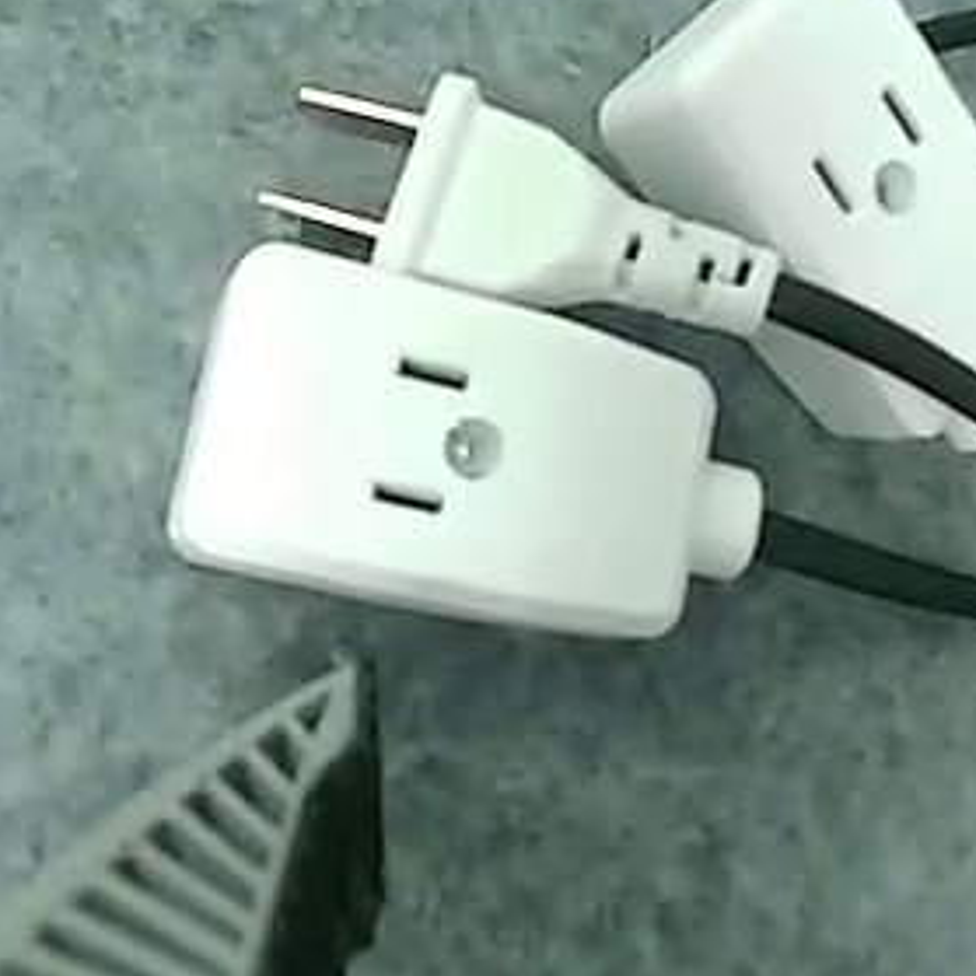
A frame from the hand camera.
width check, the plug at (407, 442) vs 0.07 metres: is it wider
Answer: No
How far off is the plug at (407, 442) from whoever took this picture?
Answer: 5.8 inches
